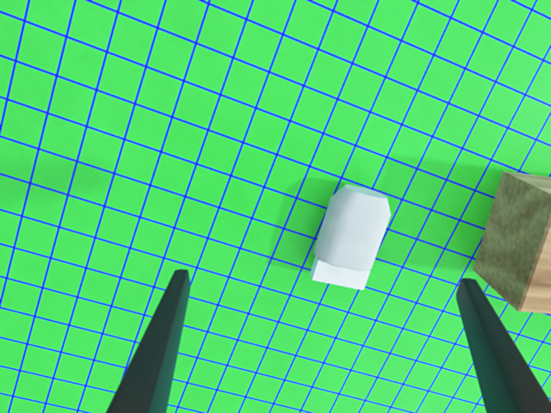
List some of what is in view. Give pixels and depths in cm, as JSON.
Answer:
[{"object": "plug", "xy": [350, 237], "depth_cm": 18.4}]

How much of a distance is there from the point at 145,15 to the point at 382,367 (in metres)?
0.177

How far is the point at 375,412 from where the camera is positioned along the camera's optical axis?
9.15 inches

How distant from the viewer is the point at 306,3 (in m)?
0.170

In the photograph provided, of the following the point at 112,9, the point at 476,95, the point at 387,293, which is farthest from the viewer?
the point at 387,293

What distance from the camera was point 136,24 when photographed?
6.54 inches

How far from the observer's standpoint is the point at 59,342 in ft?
0.665

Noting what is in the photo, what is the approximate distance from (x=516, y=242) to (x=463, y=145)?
42 mm

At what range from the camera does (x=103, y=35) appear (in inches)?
6.55

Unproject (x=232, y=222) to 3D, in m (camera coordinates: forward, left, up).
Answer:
(0.193, 0.017, -0.006)

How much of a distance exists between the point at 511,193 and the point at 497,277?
0.034 meters

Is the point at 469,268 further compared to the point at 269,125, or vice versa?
the point at 469,268

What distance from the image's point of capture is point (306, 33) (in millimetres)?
173

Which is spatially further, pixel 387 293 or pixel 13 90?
pixel 387 293

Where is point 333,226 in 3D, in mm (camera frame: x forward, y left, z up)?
(184, -22, -8)

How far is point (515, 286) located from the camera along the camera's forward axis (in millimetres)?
182

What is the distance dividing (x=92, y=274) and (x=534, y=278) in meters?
0.166

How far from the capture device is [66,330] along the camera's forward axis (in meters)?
0.201
